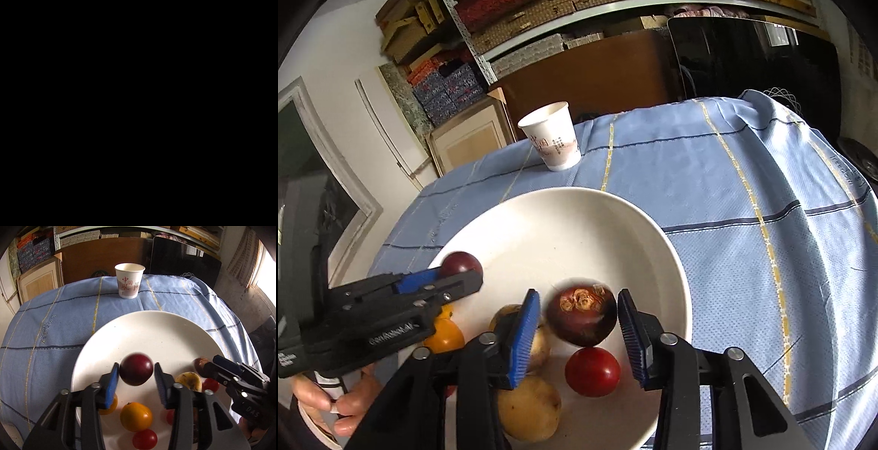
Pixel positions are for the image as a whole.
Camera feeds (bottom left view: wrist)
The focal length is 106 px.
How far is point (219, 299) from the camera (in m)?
0.34
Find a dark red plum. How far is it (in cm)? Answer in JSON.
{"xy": [136, 372], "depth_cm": 10.2}
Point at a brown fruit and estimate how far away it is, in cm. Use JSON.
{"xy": [199, 362], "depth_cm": 14.5}
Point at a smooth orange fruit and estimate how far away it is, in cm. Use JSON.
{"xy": [136, 416], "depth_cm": 9.0}
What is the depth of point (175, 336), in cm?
19.7
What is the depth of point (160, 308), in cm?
25.6
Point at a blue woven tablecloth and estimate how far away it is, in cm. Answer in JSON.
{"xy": [51, 329], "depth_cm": 19.0}
